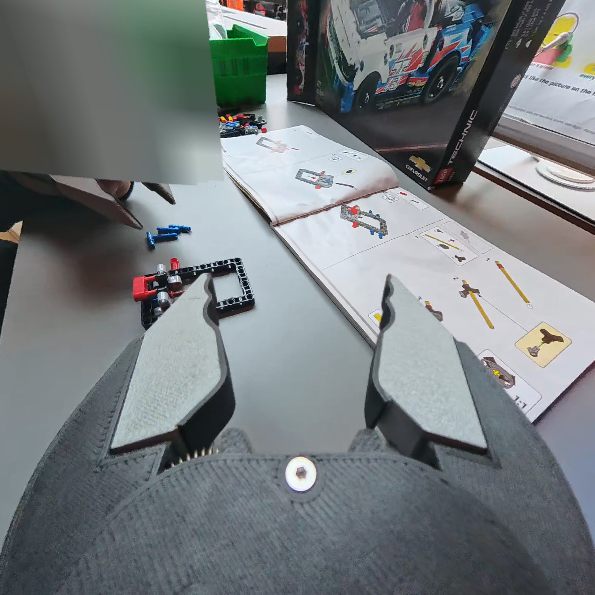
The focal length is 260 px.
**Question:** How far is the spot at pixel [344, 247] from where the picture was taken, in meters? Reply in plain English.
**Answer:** The distance between the lens and the spot at pixel [344, 247] is 0.266 meters.

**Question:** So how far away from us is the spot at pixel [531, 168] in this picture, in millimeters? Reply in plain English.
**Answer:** From the lens, the spot at pixel [531, 168] is about 394 millimeters away.

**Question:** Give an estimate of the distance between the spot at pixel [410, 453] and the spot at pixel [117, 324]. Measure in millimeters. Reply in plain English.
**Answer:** The segment joining the spot at pixel [410, 453] and the spot at pixel [117, 324] has a length of 226 millimeters.

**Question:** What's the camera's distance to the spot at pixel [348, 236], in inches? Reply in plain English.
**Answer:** The range from the camera to the spot at pixel [348, 236] is 11.0 inches.

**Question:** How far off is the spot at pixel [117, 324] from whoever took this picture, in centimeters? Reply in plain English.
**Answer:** The z-distance from the camera to the spot at pixel [117, 324] is 20.8 centimeters.

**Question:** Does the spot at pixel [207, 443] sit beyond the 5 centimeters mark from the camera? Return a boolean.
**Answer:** true

